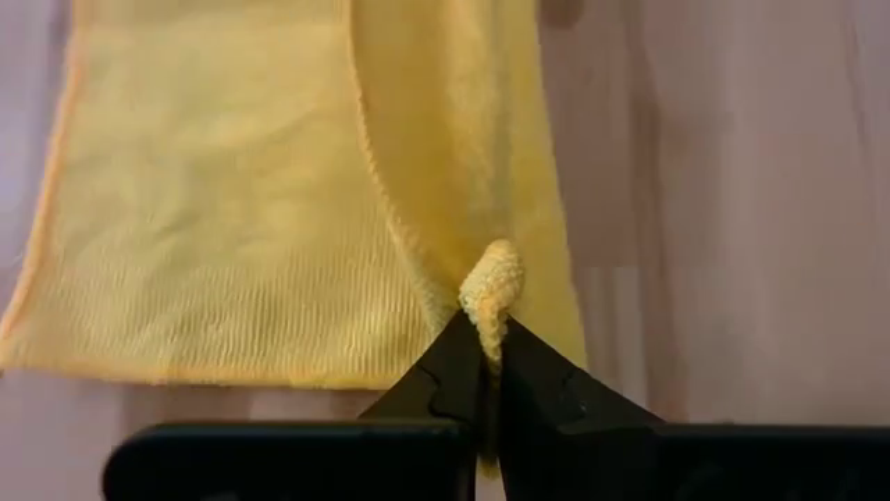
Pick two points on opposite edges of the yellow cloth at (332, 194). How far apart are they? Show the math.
Real span ≈ 18.4 cm
Opposite edges: (43, 194), (556, 194)
Apparent span = 556 - 43 = 513 px
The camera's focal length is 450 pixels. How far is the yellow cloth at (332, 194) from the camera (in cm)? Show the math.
Distance from the camera = focal length · real span / apparent span = 450 · 18.4 / 513 = 16.1 cm
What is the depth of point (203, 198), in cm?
15.9
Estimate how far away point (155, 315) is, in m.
0.151
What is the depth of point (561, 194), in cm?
16.4
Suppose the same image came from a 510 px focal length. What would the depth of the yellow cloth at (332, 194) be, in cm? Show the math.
Distance from the camera = focal length · real span / apparent span = 510 · 18.4 / 513 = 18.3 cm
